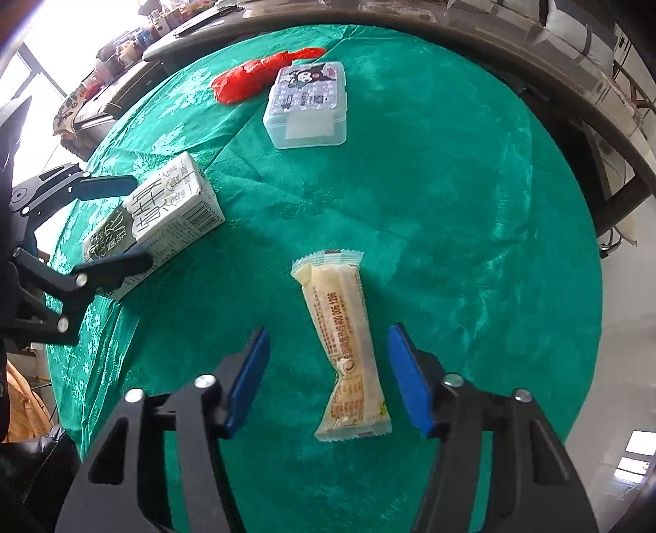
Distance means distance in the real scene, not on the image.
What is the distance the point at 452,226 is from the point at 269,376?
0.146m

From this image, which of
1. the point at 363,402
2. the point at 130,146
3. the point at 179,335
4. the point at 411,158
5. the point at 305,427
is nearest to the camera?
the point at 363,402

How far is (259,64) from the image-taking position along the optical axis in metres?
0.175

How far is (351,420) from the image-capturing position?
100 millimetres

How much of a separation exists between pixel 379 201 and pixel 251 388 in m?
0.131

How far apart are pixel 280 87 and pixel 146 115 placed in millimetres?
246

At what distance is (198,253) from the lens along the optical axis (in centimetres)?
16.0

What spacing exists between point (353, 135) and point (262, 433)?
217 millimetres

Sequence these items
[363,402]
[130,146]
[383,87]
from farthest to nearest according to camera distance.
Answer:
[130,146] > [383,87] > [363,402]

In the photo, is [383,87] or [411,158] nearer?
[411,158]

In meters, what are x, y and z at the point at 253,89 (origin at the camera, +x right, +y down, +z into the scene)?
(-0.073, -0.180, 0.193)

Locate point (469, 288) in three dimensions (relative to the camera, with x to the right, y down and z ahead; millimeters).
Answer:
(86, 10, 135)

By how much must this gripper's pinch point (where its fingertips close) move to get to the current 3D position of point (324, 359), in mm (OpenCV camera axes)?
(-2, 12, 4)

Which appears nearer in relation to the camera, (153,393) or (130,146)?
(153,393)

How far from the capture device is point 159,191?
13.1cm

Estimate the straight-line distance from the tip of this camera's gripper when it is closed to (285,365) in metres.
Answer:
0.030

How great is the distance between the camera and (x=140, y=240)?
4.93 inches

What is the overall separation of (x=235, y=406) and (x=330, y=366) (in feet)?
0.242

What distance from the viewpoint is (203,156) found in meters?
0.186

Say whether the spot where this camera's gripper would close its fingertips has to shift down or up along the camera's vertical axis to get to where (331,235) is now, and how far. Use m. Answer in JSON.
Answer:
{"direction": "up", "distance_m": 0.059}

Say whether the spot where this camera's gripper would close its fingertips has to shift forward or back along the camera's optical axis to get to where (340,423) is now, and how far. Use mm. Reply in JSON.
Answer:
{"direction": "back", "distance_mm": 29}

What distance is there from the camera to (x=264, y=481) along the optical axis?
11.4 cm

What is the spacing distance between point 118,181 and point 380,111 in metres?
0.229

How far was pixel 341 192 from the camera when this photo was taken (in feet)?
0.529

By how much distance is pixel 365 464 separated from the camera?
113mm

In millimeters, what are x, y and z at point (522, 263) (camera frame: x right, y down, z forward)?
(134, -6, 135)

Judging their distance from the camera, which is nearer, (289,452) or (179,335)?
(289,452)
